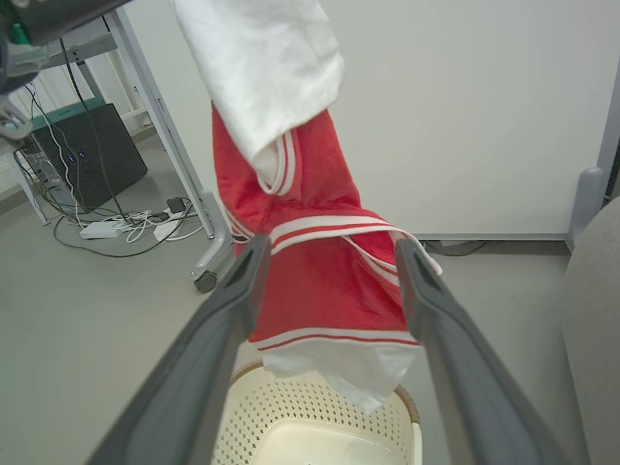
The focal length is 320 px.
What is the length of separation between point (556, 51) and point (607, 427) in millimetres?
551

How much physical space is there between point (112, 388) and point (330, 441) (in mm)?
522

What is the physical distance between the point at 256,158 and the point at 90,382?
89.0cm

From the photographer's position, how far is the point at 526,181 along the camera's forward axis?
24.33 inches

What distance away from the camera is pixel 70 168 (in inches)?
63.07

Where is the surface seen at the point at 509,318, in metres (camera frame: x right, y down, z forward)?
(0.406, 0.175, 0.608)

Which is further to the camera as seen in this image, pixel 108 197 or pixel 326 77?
pixel 108 197

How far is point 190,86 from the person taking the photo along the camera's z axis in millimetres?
761

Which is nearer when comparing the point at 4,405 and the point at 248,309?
the point at 248,309

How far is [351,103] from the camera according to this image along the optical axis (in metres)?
0.651

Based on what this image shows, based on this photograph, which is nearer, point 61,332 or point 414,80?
point 414,80

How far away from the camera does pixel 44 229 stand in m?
1.686

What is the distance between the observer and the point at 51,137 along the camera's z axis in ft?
4.884

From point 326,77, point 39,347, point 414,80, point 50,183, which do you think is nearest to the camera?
point 326,77

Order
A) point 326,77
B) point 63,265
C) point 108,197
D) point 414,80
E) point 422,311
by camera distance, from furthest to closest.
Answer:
point 108,197, point 63,265, point 414,80, point 326,77, point 422,311

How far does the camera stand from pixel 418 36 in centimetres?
54.1

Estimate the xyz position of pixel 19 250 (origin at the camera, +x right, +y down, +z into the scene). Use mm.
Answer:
(-1378, 87, 1547)

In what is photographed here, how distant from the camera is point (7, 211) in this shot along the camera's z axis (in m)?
2.164

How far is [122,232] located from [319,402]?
1252 millimetres

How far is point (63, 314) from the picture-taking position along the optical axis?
101.7cm

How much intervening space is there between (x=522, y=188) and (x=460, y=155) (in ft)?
0.498

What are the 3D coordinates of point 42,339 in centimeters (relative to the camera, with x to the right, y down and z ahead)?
(-77.5, 31.0, 94.1)

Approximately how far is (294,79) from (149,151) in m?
2.849
